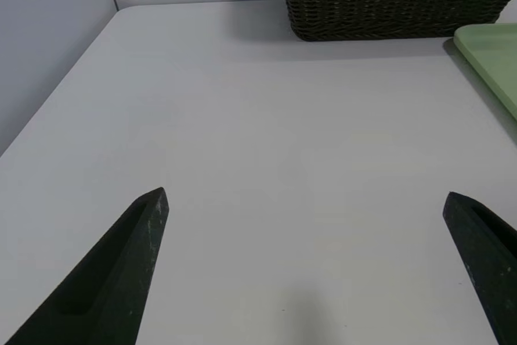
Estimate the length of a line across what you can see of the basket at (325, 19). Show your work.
Actual size: about 23.4 cm
Edge pixels: (290, 20), (495, 20)
Apparent size = 495 - 290 = 205 px
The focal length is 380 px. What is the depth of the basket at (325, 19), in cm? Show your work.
Distance = focal length * actual size / apparent size = 380 * 23.4 / 205 = 43.4 cm
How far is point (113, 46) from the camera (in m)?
0.45
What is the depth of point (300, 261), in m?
0.22
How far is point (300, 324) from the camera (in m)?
0.19
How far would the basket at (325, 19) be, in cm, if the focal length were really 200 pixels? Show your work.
Distance = focal length * actual size / apparent size = 200 * 23.4 / 205 = 22.8 cm
